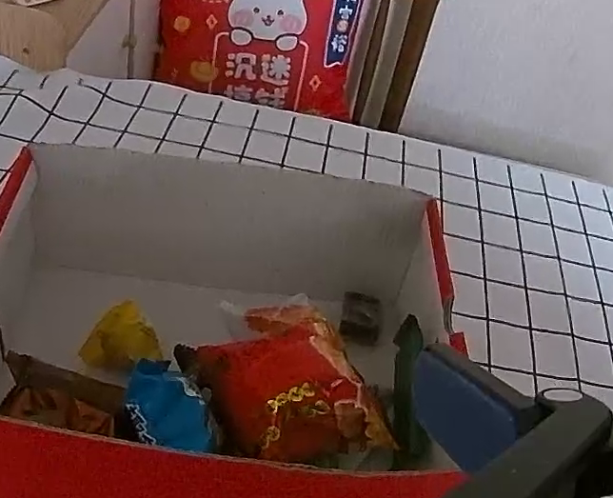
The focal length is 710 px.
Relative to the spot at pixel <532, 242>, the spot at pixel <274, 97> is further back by fifty-three centimetres.
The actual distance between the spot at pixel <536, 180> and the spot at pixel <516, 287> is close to seventeen centimetres.
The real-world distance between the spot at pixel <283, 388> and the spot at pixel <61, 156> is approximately twenty-two centimetres.
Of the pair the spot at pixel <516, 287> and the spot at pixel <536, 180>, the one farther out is the spot at pixel <536, 180>.
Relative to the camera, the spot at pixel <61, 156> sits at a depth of forty-five centimetres.
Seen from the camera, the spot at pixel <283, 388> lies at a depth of thirty-six centimetres.
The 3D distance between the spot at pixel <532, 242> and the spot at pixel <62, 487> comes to forty-six centimetres.
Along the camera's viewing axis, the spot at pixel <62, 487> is thirty-four centimetres out.
